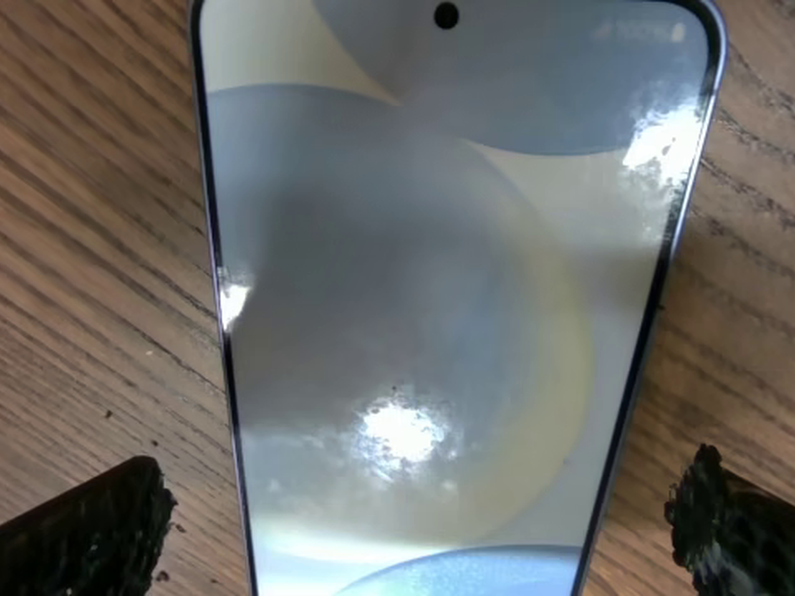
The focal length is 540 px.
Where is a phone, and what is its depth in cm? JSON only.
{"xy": [448, 298], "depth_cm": 9.1}
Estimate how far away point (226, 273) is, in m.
0.093
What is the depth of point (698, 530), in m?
0.094
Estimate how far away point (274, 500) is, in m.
0.114
